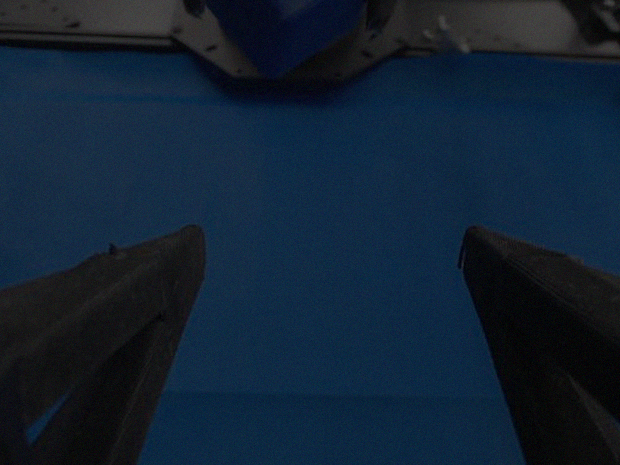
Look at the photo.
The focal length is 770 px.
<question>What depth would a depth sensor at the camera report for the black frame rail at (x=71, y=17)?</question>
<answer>Around 63.0 centimetres.</answer>
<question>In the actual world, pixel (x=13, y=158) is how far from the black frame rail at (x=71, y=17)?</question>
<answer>Around 17.0 centimetres.</answer>
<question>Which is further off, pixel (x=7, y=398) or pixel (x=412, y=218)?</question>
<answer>Pixel (x=412, y=218).</answer>
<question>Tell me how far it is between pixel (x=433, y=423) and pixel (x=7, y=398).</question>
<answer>Around 33.2 centimetres.</answer>
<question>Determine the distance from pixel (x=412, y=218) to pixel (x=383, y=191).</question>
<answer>Around 3.0 centimetres.</answer>
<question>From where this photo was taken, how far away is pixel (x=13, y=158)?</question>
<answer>Around 51.7 centimetres.</answer>
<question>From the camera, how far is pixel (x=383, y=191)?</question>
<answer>Around 51.4 centimetres.</answer>
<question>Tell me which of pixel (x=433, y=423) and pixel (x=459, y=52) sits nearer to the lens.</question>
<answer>Pixel (x=433, y=423).</answer>
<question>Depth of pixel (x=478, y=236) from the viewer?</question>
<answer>Around 15.4 centimetres.</answer>
